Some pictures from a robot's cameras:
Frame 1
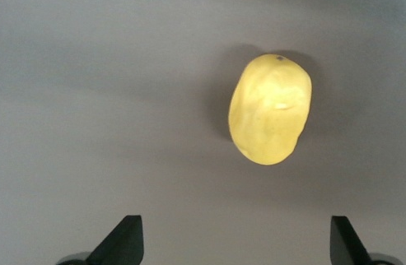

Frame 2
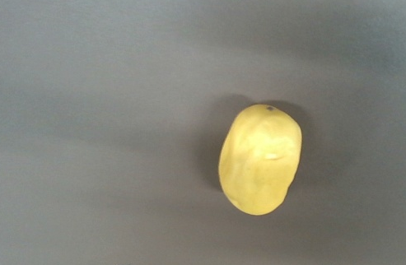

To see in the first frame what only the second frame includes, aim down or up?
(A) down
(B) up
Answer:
B
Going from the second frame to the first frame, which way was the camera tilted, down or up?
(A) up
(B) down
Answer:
B
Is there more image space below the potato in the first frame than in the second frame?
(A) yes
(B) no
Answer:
A
